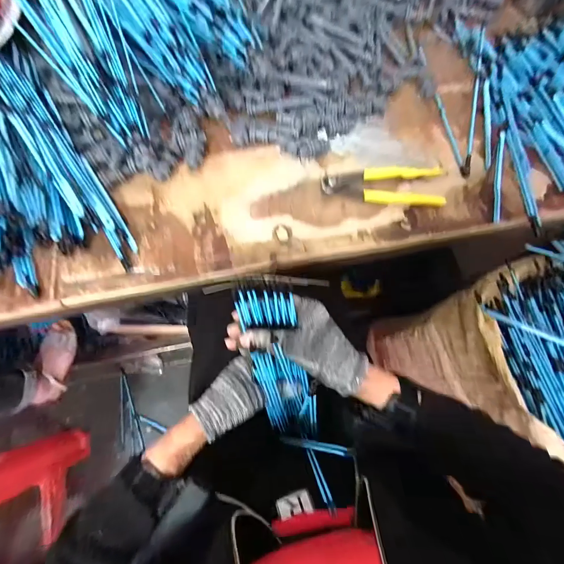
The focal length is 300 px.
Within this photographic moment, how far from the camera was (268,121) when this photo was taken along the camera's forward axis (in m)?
0.43

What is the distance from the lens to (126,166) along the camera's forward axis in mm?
398

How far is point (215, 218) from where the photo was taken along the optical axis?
400mm

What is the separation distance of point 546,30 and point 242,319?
2.104 feet

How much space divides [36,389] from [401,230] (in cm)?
96.4

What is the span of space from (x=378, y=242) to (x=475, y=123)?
0.25 meters

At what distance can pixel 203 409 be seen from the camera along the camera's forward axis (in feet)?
1.10

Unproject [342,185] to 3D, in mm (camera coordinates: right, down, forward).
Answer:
(82, -131, 409)

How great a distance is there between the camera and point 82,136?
405mm

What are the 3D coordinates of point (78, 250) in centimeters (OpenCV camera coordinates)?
(-25.5, -3.9, 37.8)

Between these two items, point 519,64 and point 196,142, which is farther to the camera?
point 519,64

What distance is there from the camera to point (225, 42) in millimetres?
401

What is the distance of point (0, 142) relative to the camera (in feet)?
1.16

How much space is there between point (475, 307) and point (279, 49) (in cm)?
49.2

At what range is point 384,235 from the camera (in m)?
0.40

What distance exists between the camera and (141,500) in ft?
0.96

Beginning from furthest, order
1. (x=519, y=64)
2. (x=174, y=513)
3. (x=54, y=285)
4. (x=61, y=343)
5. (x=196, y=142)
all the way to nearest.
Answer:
(x=61, y=343), (x=519, y=64), (x=196, y=142), (x=54, y=285), (x=174, y=513)

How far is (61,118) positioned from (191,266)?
265 millimetres

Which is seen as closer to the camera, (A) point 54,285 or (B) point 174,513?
(B) point 174,513

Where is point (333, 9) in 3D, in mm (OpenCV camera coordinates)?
(83, -437, 483)

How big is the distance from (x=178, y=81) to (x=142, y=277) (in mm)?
265

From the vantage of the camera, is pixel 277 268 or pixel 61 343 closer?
pixel 277 268

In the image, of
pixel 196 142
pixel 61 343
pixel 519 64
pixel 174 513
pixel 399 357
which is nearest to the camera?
pixel 174 513
